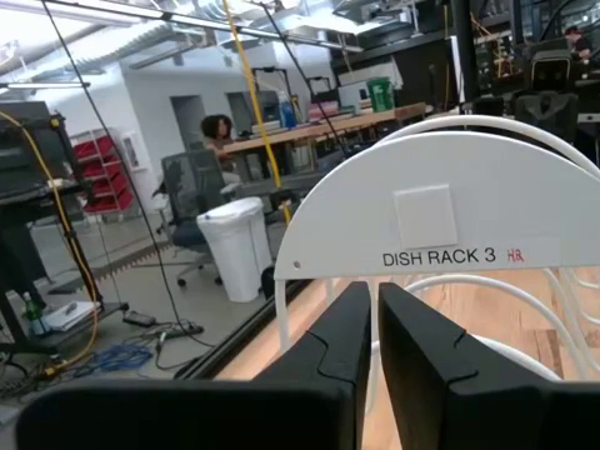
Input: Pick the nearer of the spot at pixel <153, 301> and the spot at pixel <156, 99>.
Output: spot at pixel <153, 301>
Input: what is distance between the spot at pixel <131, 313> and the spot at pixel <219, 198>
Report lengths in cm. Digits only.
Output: 113
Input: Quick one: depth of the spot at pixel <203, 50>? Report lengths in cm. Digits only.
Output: 543
